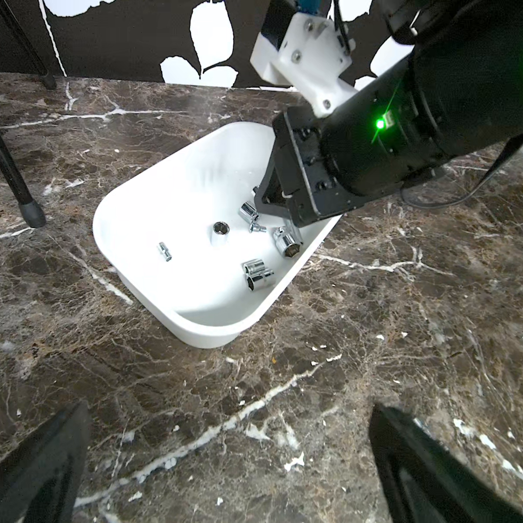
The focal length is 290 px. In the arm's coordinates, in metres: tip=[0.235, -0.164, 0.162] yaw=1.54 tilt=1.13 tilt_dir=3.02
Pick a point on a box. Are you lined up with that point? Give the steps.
Box: at (184, 190)
Spot straight below the gripper: (196, 461)
Gap right in the image ~ -0.032 m
Gap up in the image ~ 0.236 m
Image right, in the arm's axes = (cos(yaw), sin(yaw)) = (cos(1.54), sin(1.54)) = (0.031, 1.000)
Image up, in the arm's axes = (-sin(yaw), cos(yaw)) = (-1.000, 0.031)
Move = gap right * image right + gap up * image up = -0.032 * (0.031, 1.000) + 0.236 * (-1.000, 0.031) = (-0.237, -0.025) m
Goal = tip + move = (0.235, -0.164) + (-0.237, -0.025) = (-0.002, -0.189) m
Length of the move = sqrt((-0.237)**2 + (-0.025)**2) = 0.238 m
Lined up (within 0.02 m)? 0.238 >= 0.02, so no
